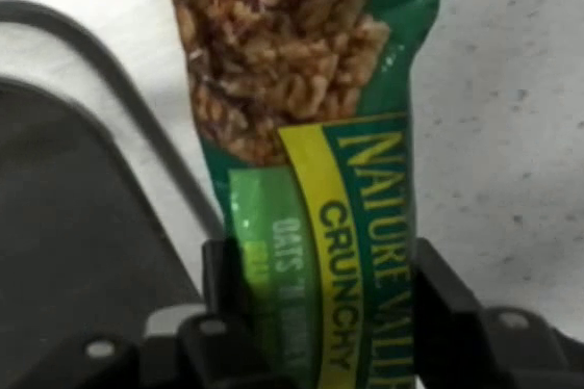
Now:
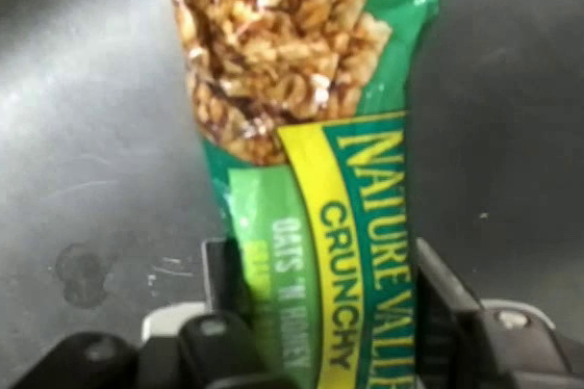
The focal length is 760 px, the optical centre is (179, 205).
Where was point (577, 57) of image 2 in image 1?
[122, 282]
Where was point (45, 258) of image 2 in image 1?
out of view
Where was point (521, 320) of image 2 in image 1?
on the gripper
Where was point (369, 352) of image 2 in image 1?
moved
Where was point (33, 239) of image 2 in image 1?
out of view
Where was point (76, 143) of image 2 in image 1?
out of view
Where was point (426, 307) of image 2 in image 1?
on the gripper
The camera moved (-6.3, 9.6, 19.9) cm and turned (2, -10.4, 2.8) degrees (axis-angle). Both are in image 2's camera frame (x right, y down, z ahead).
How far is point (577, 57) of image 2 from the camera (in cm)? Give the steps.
In image 1: (122, 282)
Lens distortion: small
Corrected for the turn = (122, 282) rotated by (-2, 10.4, -2.8) degrees = (265, 309)
Shift in x = 265 - 577 = -312 px
Pixels from centre = 265 - 179 = 86 px
Depth = (focal length * move right - pixels from centre * move ahead) / shift = (760 * (-6.3) - 86 * 19.9) / (-312) = (-4788 - 1711.4) / (-312) = -6499.4 / (-312) = 20.8 cm
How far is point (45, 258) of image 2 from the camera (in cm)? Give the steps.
In image 1: out of view, so can't triangulate
Estimated depth ~ 26.8 cm
